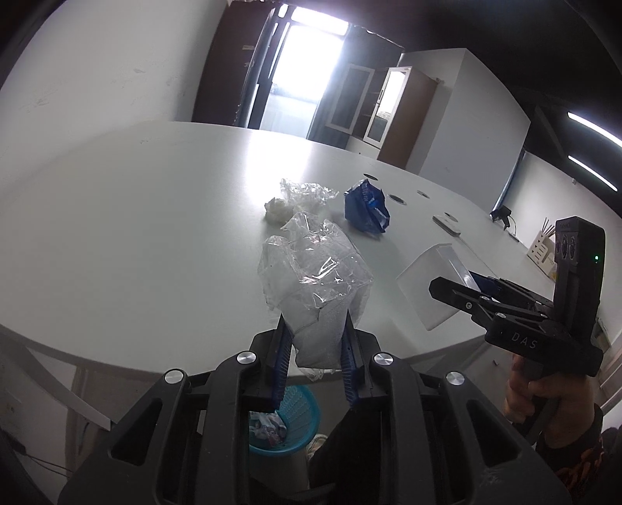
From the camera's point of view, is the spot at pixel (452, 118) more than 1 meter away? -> Yes.
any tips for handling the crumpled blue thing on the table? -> pinch it gently near the middle and lift it straight up, since it looks light and easily squashed.
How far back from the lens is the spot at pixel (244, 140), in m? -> 0.78 meters.
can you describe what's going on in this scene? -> a gripper is holding crumpled clear plastic by the edge of a big white table, with more crumpled bits lying behind it. on the right, a hand holds a second black gripper near a clear piece of plastic. a bright doorway or window lights up the back of the room.
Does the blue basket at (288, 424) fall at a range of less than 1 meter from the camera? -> Yes.
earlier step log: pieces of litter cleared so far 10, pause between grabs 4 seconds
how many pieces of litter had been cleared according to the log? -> 10 pieces
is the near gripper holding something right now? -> yes, it has a piece of crumpled clear plastic between its jaws.
